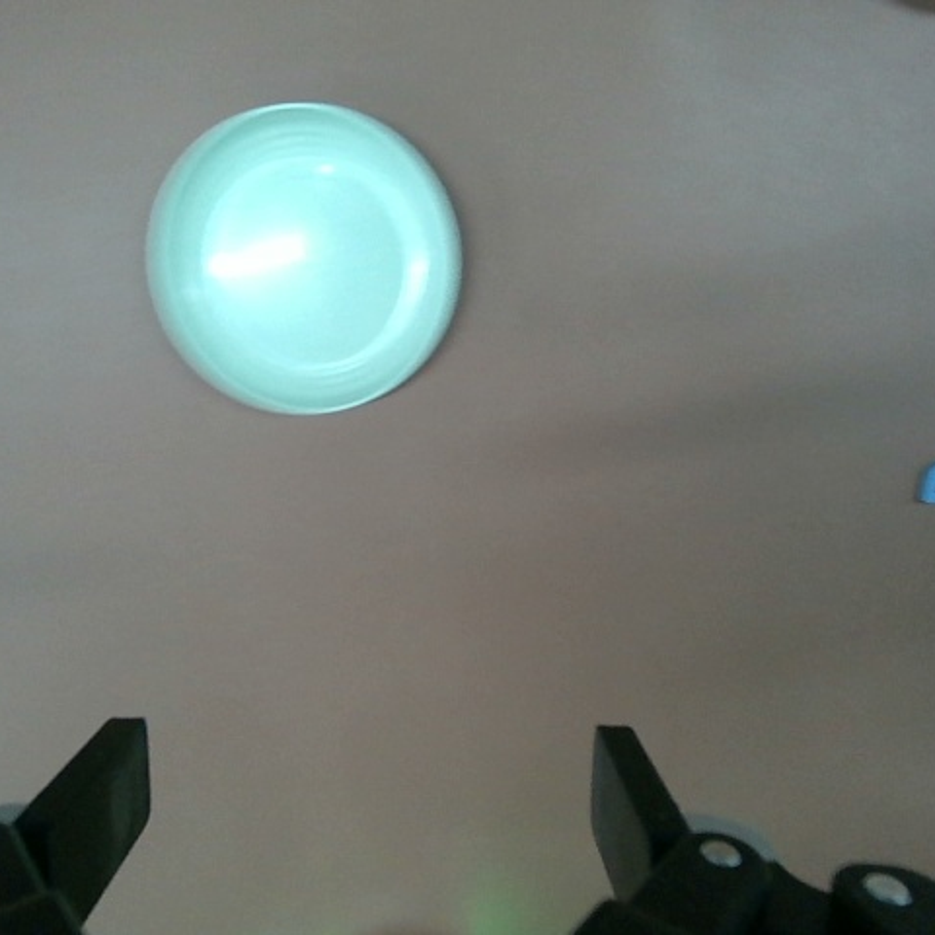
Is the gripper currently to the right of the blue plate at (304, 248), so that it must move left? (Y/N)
Y.
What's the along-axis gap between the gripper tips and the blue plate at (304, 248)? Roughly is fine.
15 inches ahead.
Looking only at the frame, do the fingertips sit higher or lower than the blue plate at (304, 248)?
The fingertips are lower in the frame.
